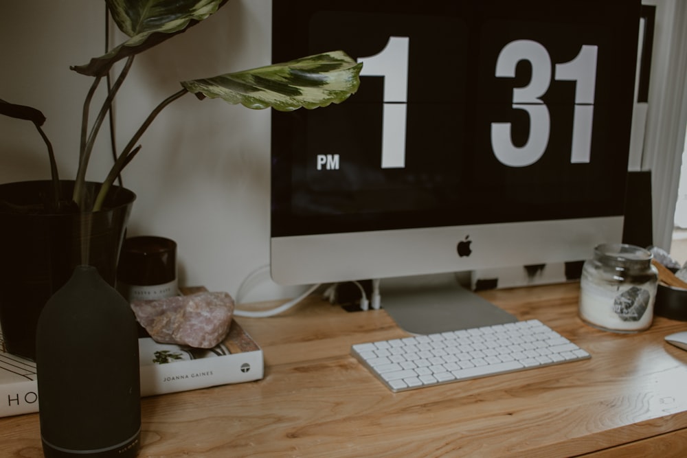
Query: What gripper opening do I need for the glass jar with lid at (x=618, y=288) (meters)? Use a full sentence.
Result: The breadth of the glass jar with lid at (x=618, y=288) is about 0.10m.
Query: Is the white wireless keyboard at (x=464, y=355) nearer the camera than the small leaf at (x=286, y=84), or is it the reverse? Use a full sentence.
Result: For the white wireless keyboard at (x=464, y=355) versus the small leaf at (x=286, y=84), closer to the camera is the small leaf.
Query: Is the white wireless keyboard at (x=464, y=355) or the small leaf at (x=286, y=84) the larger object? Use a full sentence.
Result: The larger object between the small leaf at (x=286, y=84) and the white wireless keyboard at (x=464, y=355) turns out to be the white wireless keyboard.
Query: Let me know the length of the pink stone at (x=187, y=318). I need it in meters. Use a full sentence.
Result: The overall length of the pink stone at (x=187, y=318) works out to 0.11m.
